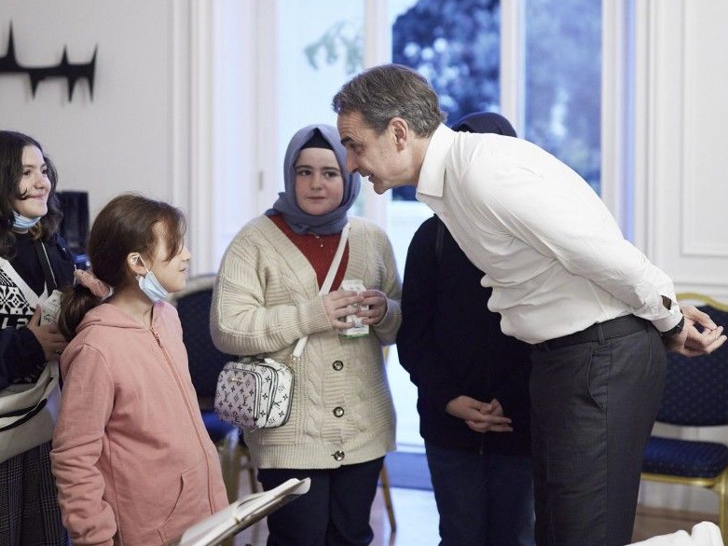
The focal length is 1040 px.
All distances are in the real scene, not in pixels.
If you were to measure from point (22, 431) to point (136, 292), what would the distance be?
0.46m

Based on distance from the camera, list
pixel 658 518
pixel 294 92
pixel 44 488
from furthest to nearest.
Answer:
pixel 294 92 → pixel 658 518 → pixel 44 488

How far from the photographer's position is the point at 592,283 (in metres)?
2.19

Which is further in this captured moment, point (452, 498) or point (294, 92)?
point (294, 92)

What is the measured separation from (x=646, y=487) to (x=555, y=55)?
2026 mm

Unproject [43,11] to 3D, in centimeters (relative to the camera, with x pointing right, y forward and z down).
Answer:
(-171, 552, -140)

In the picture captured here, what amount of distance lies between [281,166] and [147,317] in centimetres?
314

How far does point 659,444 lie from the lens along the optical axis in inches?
156

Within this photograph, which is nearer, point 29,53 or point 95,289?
point 95,289

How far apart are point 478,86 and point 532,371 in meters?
3.09

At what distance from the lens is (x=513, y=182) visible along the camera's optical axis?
2082 mm

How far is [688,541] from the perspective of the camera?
5.74 ft

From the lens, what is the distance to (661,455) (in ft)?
12.6

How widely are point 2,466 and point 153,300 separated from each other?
59 cm

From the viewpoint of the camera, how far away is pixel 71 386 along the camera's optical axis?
87.0 inches

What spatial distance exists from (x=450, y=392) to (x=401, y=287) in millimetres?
435

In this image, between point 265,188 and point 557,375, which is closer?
point 557,375

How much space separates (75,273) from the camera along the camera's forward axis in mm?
2607

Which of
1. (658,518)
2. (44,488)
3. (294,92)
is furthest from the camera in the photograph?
(294,92)

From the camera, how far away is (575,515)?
2.21 m

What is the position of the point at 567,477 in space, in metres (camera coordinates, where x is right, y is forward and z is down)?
(0.43, 2.21, 0.43)

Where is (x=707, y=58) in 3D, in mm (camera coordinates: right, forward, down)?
(1427, 4385, -892)

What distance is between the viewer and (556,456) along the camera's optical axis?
2.23 metres
